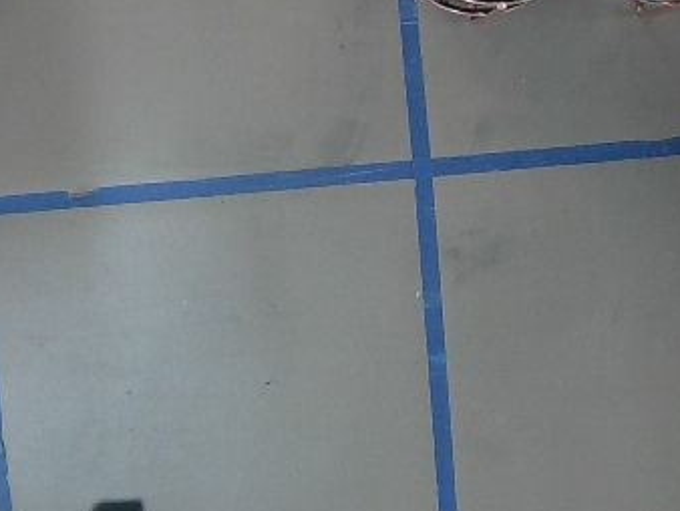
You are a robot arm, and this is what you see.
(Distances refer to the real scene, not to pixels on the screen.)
Tell me how far it is between the point at (568, 443) and the point at (516, 318). Answer: 75 mm.
dist the point at (101, 69) to the point at (149, 147)? Answer: 48 mm.
Say how far the point at (123, 71) is from the point at (383, 290). Answer: 181 mm.
Give me the range from the camera to the point at (228, 439). Answer: 521 mm.
What's the camera's distance to the point at (149, 147)? Answer: 494 mm.
